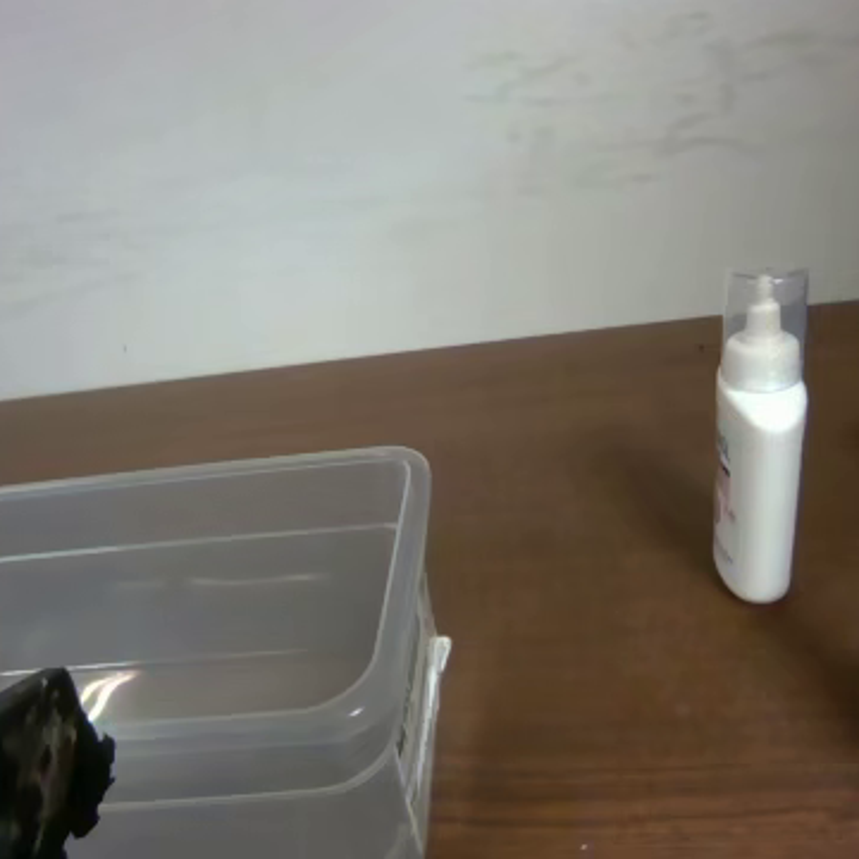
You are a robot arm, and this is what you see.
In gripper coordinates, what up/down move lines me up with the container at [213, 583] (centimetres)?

12.4 cm down

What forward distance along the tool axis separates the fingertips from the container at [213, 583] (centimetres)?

approx. 19.6 cm

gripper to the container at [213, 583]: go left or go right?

left

